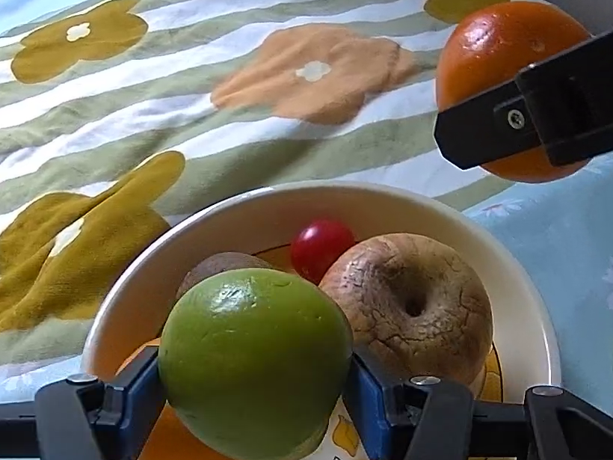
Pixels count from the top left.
**A graduated filter darkens the photo progressively toward its bottom edge. Which of the green apple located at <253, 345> or the red cherry tomato located at <324, 241> gets darkened more?**
The green apple

**Ranking the objects by how close they appear to the image's bottom edge, closest first, does the red cherry tomato located at <324, 241> rank above the green apple?**
No

**If a tool must reach the green apple from the side facing the orange fruit located at <502, 38>, is that left or right, from the camera's view?**
Right

**Would it be wrong to deny that the red cherry tomato located at <324, 241> is to the left of the orange fruit located at <502, 38>, from the camera's perspective?**
Yes

